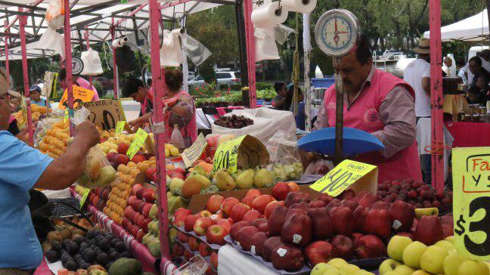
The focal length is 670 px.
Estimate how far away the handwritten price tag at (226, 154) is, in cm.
447.3
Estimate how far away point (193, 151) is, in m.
5.113
